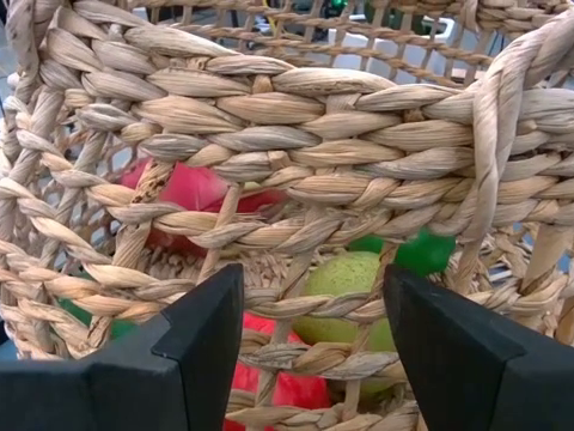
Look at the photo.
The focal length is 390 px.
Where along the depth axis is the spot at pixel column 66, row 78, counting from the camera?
0.127 m
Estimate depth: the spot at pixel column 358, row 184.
0.104 m
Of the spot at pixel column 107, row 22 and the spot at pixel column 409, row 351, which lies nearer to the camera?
the spot at pixel column 409, row 351
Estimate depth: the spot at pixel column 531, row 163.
0.106 m
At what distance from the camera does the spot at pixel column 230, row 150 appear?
0.107 m
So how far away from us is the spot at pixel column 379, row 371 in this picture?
0.116 m
